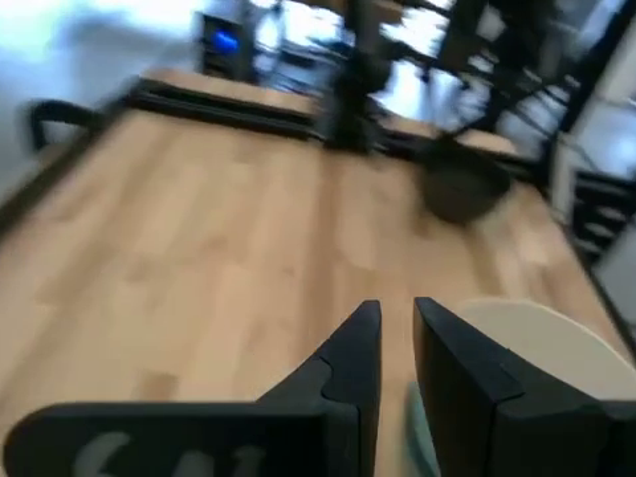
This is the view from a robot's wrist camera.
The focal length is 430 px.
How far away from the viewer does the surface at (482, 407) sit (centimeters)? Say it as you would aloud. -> six centimetres
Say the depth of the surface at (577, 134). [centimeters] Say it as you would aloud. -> seventy-one centimetres
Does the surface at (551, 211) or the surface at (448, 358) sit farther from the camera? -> the surface at (551, 211)
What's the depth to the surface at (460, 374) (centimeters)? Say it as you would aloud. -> seven centimetres
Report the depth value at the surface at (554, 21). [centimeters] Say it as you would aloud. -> forty-nine centimetres
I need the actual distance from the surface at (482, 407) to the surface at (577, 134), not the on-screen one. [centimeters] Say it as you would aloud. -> eighty-one centimetres
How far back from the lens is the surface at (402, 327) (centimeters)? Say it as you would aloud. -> forty-seven centimetres
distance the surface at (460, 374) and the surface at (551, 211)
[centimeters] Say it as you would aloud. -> seventy-six centimetres
